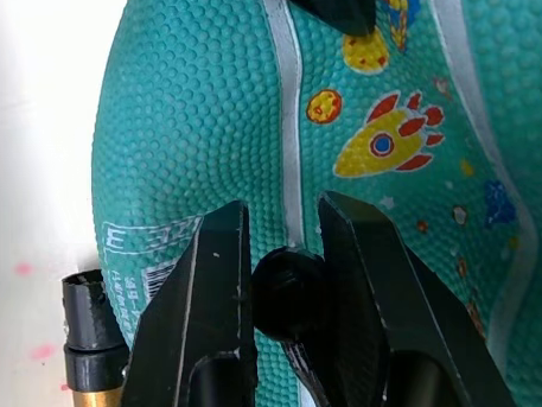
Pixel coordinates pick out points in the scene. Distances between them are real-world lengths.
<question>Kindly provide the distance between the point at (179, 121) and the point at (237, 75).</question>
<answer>Approximately 0.017 m</answer>
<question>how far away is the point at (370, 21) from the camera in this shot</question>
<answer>Approximately 0.093 m</answer>
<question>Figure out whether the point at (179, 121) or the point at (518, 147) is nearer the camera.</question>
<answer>The point at (518, 147)</answer>
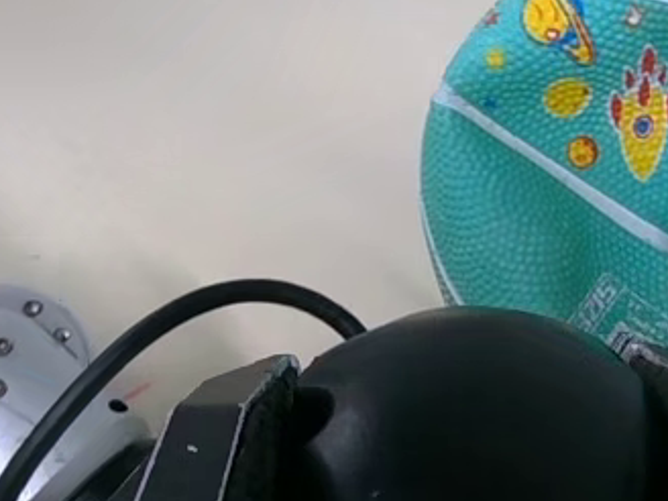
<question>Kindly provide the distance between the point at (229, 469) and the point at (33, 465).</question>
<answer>Approximately 0.131 m</answer>
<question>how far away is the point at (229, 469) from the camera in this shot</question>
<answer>Approximately 0.068 m</answer>
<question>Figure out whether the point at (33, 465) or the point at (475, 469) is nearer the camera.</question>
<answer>The point at (475, 469)</answer>
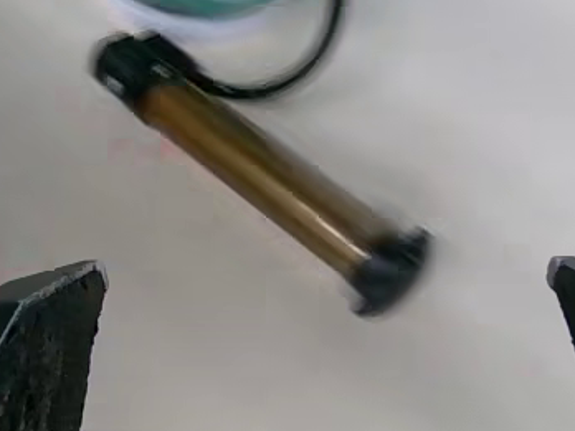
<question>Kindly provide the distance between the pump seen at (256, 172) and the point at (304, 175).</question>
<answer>Approximately 0.021 m</answer>
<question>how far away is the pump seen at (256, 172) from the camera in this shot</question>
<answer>Approximately 0.287 m</answer>
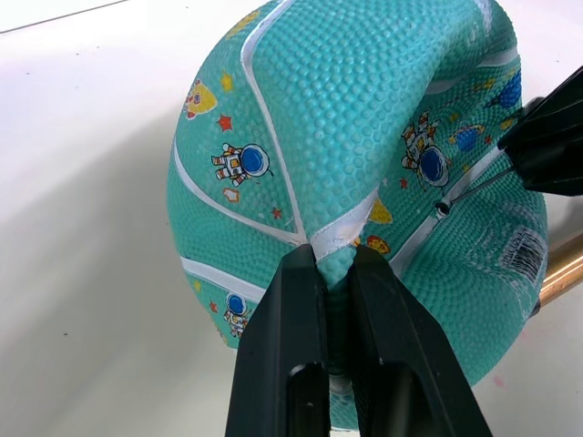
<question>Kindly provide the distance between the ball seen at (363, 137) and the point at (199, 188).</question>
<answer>Approximately 0.063 m</answer>
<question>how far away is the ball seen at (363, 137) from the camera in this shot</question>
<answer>Approximately 0.079 m</answer>
